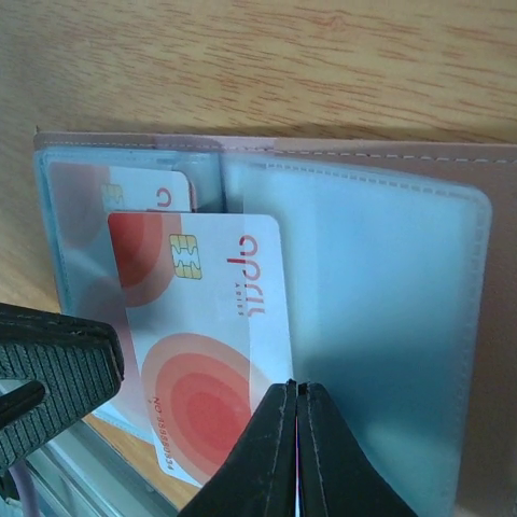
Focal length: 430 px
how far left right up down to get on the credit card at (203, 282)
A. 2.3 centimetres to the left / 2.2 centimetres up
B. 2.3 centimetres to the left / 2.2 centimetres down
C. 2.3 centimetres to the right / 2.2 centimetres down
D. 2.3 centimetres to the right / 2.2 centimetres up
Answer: A
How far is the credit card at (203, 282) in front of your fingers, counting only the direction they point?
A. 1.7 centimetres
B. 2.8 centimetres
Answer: A
